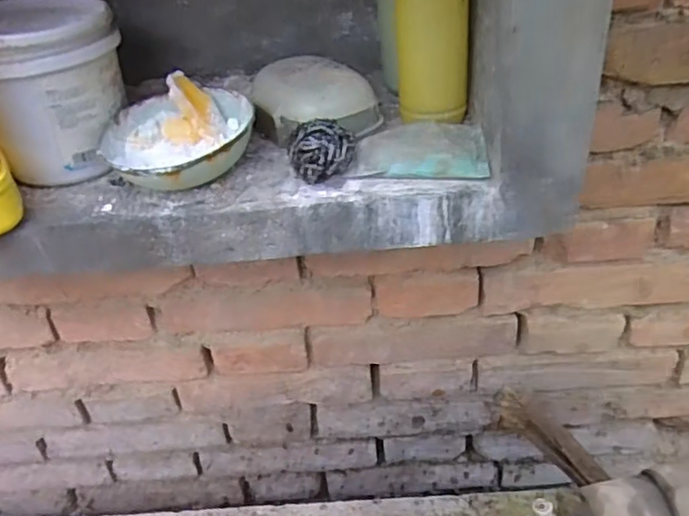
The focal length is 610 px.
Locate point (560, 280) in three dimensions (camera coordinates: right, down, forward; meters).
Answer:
(0.237, 0.024, 0.669)

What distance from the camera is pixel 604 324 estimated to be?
2.321 ft

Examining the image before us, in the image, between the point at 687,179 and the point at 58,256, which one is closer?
the point at 58,256

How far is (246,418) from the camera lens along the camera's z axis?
0.785 meters

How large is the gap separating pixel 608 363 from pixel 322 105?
482mm

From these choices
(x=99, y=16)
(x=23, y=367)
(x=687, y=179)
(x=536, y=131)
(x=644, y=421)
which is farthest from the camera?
(x=644, y=421)

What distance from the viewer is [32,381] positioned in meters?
0.739

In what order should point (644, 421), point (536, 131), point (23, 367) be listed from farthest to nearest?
point (644, 421) > point (23, 367) > point (536, 131)

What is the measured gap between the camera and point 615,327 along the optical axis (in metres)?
0.709

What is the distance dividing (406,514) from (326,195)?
1.446 feet

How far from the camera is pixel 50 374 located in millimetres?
731

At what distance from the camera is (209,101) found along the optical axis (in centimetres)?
51.4

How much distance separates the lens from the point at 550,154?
44.2cm

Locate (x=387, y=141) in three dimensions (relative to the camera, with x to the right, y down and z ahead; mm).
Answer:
(35, -95, 498)

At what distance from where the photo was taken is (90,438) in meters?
0.799

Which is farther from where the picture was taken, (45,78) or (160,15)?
(160,15)

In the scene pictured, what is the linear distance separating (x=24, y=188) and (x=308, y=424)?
459 mm

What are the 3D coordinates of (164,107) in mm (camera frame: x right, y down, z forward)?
(-154, -129, 524)

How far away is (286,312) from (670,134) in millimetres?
428

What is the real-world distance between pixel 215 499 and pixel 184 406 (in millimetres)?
197

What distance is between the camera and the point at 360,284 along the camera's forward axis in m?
0.673
